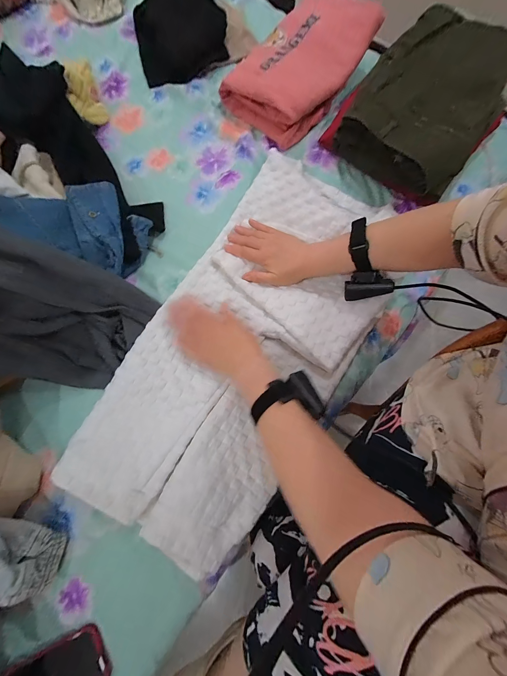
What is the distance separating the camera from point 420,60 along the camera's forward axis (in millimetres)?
495

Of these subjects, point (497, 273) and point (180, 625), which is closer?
point (497, 273)

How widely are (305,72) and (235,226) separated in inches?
13.31

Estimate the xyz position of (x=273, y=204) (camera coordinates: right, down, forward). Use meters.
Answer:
(0.037, -0.254, 0.504)

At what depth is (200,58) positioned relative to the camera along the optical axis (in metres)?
0.590

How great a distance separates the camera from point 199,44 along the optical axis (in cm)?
57.9

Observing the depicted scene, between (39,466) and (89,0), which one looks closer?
(39,466)

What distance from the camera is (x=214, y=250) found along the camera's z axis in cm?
50.2

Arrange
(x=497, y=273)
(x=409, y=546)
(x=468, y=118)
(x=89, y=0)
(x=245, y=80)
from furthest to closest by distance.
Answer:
(x=89, y=0) → (x=245, y=80) → (x=468, y=118) → (x=497, y=273) → (x=409, y=546)

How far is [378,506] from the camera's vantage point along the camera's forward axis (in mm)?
248

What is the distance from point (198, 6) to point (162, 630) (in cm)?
114.3

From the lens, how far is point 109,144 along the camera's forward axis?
574 mm

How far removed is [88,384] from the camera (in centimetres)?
44.5

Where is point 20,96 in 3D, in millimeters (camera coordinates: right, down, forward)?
(-448, -465, 509)

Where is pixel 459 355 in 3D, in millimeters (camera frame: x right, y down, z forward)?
(306, 26, 393)

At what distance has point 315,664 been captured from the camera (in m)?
0.230

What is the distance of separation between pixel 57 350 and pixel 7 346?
5.9 centimetres

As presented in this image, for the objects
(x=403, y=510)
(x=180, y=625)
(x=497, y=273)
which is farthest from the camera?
(x=180, y=625)

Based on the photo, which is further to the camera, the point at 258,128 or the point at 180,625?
the point at 258,128

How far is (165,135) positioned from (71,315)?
0.456 m

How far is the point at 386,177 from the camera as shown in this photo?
52.5cm

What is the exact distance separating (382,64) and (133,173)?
530 mm

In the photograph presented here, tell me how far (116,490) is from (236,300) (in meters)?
0.351
